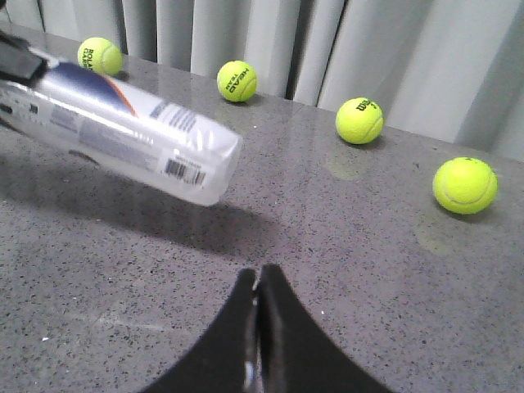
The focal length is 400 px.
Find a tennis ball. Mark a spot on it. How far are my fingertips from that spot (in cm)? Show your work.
Where the fingertips would meet: pixel (269, 297), depth ≈ 11.7 cm
Tennis ball: pixel (464, 182), depth ≈ 44.6 cm
Ahead = object depth - fingertip depth = 44.6 - 11.7 = 32.9 cm
Right of the fingertips ≈ 22.2 cm
Down from the fingertips ≈ -3.7 cm
Straight-line distance = √(ahead² + right² + down²) = √(32.9² + 22.2² + (-3.7)²) = 39.9 cm
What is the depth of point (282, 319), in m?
0.083
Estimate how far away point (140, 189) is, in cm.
44.5
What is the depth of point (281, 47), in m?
0.677
